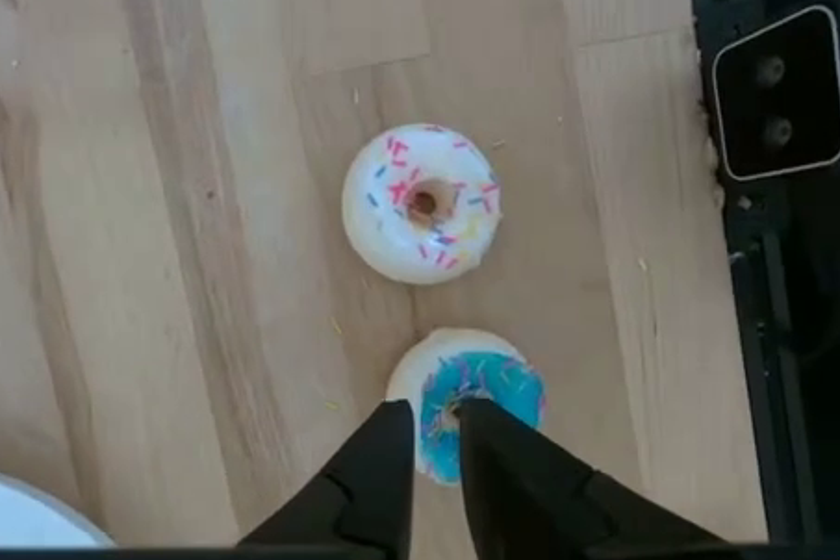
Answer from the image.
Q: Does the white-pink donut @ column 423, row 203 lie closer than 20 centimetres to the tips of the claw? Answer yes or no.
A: yes
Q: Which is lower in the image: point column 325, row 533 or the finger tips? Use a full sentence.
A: In the image, point column 325, row 533 appears lower than the finger tips.
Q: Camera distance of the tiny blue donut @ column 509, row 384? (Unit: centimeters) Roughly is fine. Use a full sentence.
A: The distance from the camera to the tiny blue donut @ column 509, row 384 is 19 centimetres.
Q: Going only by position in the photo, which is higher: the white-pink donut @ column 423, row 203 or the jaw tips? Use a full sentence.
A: In the photo, the white-pink donut @ column 423, row 203 appears higher than the jaw tips.
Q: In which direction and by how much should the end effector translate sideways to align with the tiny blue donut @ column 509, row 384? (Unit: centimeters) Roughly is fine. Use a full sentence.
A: The horizontal offset in the image from the tool tip to the tiny blue donut @ column 509, row 384 is 3 centimetres right.
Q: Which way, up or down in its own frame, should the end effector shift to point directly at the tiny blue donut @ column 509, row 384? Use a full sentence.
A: In gripper coordinates, the vertical direction toward the tiny blue donut @ column 509, row 384 is down.
